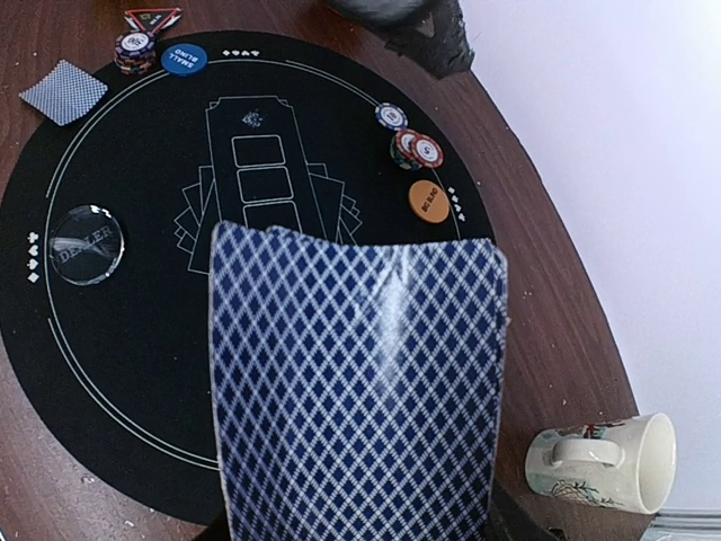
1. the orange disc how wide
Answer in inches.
1.9
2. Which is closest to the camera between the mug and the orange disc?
mug
